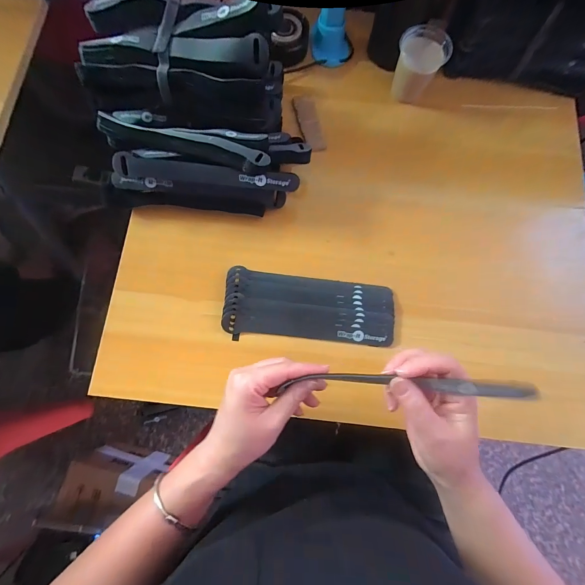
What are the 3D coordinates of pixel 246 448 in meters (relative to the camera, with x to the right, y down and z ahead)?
(-0.038, 0.131, 0.251)

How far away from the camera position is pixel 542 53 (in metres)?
0.437

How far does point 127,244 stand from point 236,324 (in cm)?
17.8

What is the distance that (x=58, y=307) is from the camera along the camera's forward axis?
2.300 ft

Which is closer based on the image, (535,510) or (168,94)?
(168,94)

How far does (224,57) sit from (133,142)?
0.465 ft

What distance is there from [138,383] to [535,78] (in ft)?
2.394

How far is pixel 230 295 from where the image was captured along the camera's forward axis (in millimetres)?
352

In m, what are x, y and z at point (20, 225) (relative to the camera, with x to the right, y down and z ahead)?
(-0.556, -0.136, 0.611)

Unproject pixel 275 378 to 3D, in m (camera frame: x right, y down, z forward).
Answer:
(-0.014, 0.073, 0.254)

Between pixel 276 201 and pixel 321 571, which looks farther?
pixel 276 201

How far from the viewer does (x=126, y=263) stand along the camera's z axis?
0.378 m

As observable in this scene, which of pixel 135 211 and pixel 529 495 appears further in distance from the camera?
pixel 529 495

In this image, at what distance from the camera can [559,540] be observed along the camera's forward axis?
0.825m

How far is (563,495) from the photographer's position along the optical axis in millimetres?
838

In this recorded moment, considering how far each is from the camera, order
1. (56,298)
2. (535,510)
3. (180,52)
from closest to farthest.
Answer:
1. (180,52)
2. (56,298)
3. (535,510)

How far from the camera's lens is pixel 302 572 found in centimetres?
19.3

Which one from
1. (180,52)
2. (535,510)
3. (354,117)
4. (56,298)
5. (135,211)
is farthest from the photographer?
(535,510)

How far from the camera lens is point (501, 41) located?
443 mm

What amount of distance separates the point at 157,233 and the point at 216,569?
14.05 inches

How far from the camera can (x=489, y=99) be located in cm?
49.2

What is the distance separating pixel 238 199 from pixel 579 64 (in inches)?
21.67

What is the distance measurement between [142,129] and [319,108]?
256 millimetres
